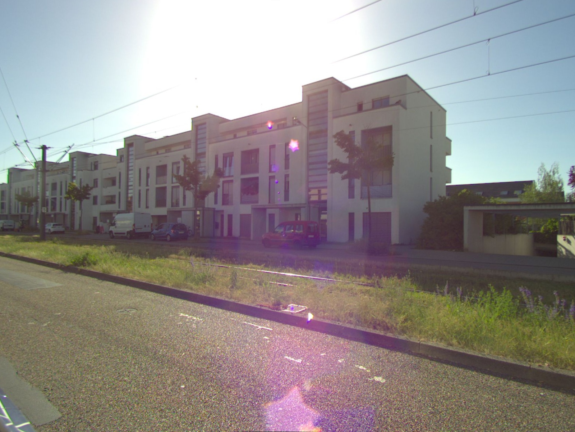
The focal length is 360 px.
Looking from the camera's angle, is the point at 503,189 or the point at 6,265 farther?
the point at 503,189

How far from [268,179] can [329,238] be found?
8.53m

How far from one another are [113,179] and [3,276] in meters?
52.6

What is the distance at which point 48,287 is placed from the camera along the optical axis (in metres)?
7.81

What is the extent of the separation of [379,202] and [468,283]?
1780 cm

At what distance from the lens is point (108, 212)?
183 feet

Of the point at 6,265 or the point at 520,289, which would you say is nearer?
the point at 520,289

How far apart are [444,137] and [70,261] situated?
3368cm

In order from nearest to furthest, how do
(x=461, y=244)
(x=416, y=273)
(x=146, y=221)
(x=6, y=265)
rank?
1. (x=416, y=273)
2. (x=6, y=265)
3. (x=461, y=244)
4. (x=146, y=221)

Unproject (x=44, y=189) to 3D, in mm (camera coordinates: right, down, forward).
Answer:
(-46689, -4881, 67536)

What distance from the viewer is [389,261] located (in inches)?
579

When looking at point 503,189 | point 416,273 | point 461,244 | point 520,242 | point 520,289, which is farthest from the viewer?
point 503,189

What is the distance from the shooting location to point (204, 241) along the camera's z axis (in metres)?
29.5

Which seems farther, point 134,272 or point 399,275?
point 399,275

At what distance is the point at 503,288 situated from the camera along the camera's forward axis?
8.63 metres

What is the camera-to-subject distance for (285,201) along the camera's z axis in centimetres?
3201

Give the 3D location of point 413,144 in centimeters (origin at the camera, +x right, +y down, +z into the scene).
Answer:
(984, -541, 2818)

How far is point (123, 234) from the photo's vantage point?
112ft

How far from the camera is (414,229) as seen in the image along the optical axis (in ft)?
91.7

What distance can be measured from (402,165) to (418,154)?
3.72 m

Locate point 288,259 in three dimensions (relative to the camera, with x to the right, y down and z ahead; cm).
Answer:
(6, 185, 1562)

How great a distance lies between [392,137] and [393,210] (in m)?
5.10

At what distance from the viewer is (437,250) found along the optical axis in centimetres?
2216
